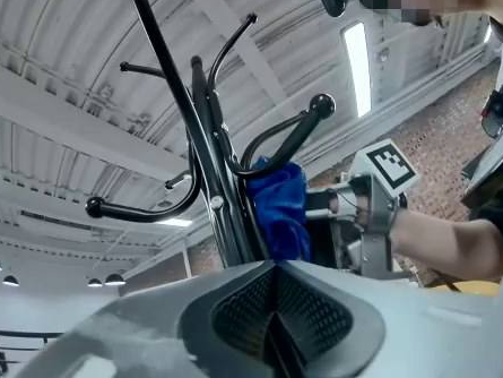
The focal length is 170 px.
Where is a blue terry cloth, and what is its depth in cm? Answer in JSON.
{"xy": [278, 195], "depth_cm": 16.1}
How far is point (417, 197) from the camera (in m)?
2.048
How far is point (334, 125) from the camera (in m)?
2.779
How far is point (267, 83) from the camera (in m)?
1.558
